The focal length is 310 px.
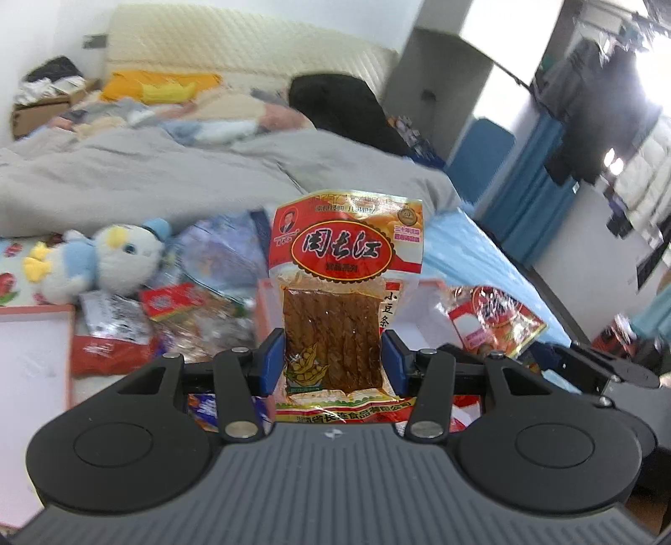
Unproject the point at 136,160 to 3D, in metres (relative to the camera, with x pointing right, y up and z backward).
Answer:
(-0.495, 0.255, -0.638)

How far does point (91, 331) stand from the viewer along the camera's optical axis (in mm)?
371

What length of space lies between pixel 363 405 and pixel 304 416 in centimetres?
2.8

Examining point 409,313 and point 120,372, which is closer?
point 120,372

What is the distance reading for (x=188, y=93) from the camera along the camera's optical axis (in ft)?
4.039

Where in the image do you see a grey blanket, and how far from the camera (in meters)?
(147, 176), 0.608 meters

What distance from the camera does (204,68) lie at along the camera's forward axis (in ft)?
4.696

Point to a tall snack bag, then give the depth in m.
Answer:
[342, 302], 0.157 m

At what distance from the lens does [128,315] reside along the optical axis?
404mm

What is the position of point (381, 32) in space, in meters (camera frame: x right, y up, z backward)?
(0.301, 1.521, -1.653)

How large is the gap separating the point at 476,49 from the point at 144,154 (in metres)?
1.826

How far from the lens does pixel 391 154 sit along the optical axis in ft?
3.916

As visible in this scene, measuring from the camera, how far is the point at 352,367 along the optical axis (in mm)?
148

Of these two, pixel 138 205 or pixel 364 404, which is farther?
pixel 138 205

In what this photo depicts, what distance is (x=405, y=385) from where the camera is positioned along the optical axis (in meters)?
0.101

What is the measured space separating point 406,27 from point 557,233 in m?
1.899

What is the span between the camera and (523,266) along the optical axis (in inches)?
88.59

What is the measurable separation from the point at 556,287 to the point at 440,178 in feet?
5.979
